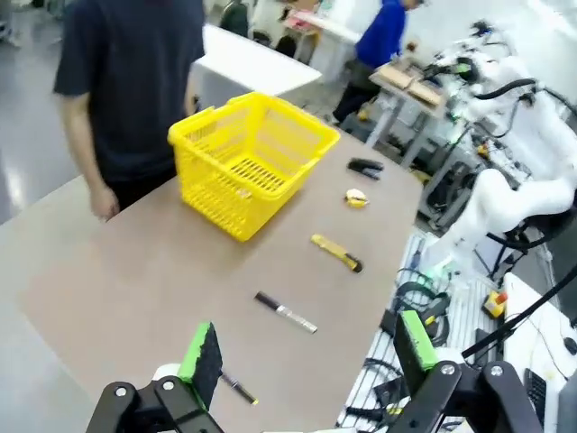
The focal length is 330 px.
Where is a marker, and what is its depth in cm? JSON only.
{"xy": [263, 298], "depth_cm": 62.9}
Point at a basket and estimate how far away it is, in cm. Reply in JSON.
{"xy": [247, 152], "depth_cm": 90.7}
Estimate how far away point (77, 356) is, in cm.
42.9
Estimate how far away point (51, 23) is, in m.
3.375
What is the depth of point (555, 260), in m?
3.150
